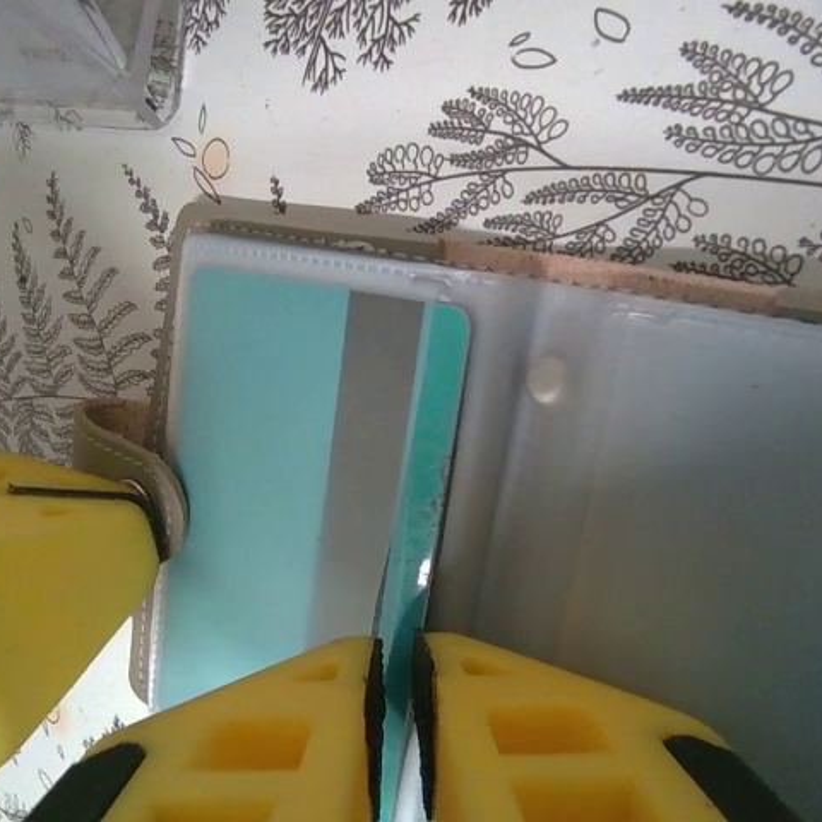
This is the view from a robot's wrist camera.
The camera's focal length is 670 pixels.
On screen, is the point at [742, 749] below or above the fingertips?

In the shot, the point at [742, 749] is below the fingertips.

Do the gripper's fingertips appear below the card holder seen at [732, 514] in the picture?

Yes.

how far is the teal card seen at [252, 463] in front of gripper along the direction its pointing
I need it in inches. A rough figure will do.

Still 1 inch.

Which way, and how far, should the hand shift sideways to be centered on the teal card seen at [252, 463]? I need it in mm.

Roughly 24 millimetres to the left for the teal card seen at [252, 463].

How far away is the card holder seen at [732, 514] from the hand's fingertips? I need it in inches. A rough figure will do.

Around 2 inches to the card holder seen at [732, 514].

